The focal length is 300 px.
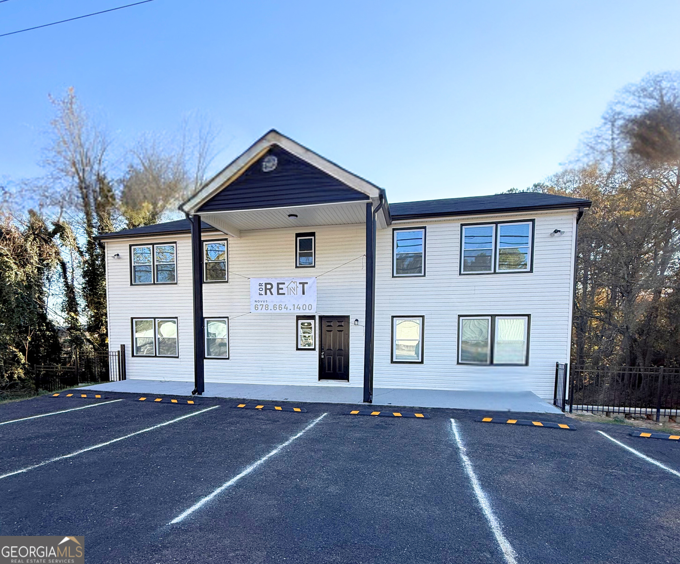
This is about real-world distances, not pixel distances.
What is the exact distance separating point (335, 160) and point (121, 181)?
12.5 metres

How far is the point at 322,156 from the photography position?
6.80m

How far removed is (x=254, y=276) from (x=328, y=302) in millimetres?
2420

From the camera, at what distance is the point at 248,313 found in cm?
910

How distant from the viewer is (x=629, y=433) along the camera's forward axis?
17.4 feet

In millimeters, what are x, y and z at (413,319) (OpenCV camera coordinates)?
(2039, 1045, 8258)

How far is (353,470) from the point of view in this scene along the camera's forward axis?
3834 mm

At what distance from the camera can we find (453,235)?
805 centimetres

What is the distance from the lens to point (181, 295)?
372 inches

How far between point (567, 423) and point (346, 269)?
19.3ft

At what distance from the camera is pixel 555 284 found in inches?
297

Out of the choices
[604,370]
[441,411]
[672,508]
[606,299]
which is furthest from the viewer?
[606,299]

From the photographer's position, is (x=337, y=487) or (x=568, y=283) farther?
(x=568, y=283)

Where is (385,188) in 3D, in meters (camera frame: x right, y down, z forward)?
(1.03, -2.10, 6.73)

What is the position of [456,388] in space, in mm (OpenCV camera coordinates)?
(3138, 2855, 8039)

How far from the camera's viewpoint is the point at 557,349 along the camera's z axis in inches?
296

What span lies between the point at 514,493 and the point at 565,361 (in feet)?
18.2

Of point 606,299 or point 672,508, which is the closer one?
point 672,508

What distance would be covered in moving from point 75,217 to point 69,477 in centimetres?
1408

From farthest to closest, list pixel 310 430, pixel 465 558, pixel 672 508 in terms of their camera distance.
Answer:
pixel 310 430, pixel 672 508, pixel 465 558

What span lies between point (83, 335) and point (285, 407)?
10901 mm

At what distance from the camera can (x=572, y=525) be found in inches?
110

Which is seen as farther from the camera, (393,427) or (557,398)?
(557,398)
